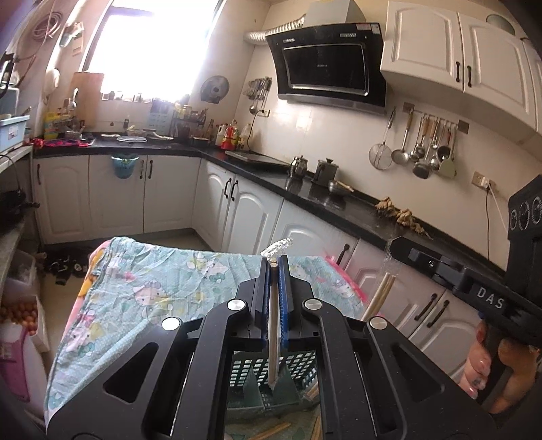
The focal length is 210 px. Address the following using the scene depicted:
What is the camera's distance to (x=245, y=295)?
86 mm

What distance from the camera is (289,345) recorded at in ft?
0.207

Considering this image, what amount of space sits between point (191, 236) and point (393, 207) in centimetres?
141.9

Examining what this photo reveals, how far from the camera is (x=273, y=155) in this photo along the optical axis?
169.6 centimetres

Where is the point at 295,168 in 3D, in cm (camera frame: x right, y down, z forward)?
(15.3, -29.1, 126.0)

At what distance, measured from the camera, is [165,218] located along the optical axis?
1430 mm

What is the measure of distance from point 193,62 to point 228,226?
1.605 metres

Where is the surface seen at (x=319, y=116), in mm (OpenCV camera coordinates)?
(356, -724, 1373)

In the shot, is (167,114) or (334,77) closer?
(334,77)

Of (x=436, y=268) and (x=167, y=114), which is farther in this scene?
(x=167, y=114)

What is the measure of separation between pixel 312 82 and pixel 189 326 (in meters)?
1.548

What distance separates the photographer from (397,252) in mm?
141

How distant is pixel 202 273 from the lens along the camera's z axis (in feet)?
1.698

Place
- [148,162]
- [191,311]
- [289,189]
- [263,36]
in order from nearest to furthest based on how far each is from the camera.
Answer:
[191,311]
[289,189]
[148,162]
[263,36]

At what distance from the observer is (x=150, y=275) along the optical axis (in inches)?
17.47

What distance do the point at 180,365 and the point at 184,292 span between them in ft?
1.438

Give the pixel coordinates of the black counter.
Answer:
(305, 190)

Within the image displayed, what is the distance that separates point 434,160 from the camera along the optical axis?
847mm
